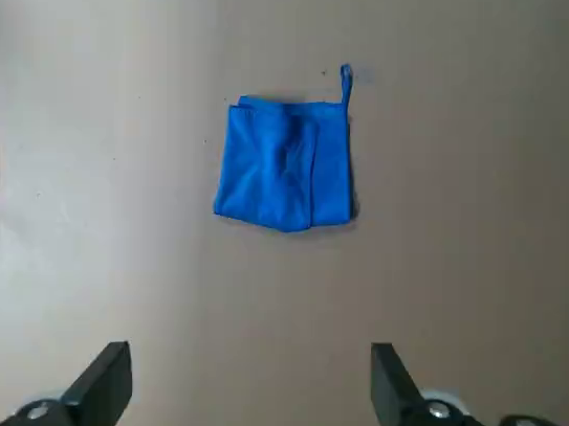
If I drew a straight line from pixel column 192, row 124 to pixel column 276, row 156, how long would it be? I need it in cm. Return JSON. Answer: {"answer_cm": 11.1}
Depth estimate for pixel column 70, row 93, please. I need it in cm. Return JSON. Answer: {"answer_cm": 47.8}
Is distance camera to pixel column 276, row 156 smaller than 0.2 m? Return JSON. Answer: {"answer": false}
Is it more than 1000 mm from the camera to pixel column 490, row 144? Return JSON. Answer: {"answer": false}
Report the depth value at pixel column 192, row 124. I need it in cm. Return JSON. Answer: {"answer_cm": 48.6}
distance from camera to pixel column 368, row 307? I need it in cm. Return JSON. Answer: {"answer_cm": 52.6}
